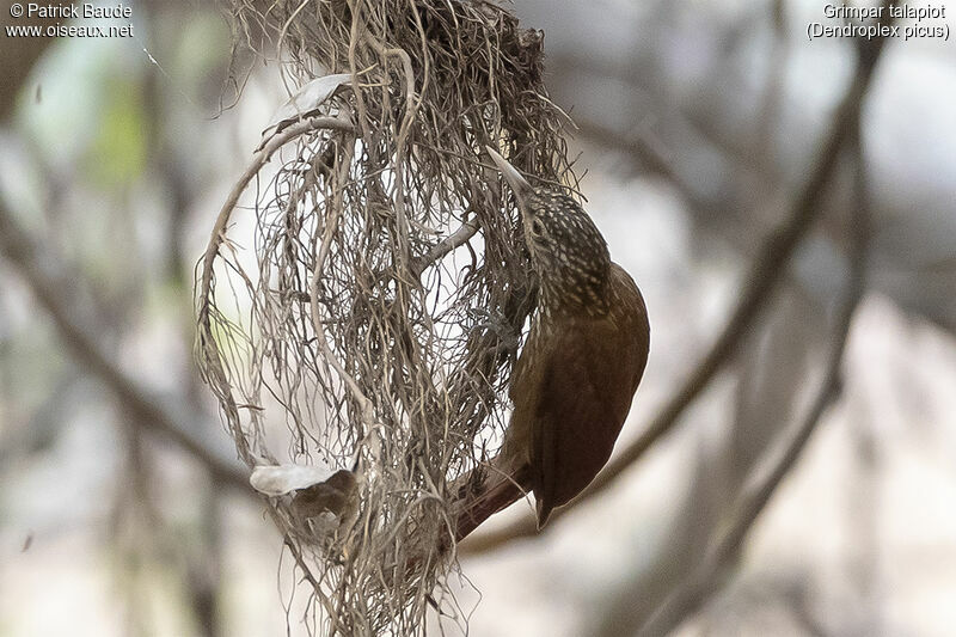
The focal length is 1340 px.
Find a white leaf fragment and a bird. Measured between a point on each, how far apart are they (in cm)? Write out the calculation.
White leaf fragment: at (306, 100), depth ≈ 46.7 cm
Bird: at (563, 359), depth ≈ 50.0 cm
Difference across the image ≈ 12.9 cm
Depth difference = 50.0 - 46.7 = 3.3 cm
Total distance = sqrt(difference across the image^2 + depth difference^2) = sqrt(12.9^2 + 3.3^2) = 13.3 cm
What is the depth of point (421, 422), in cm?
47.1
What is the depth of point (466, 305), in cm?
53.4
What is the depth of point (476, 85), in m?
0.516
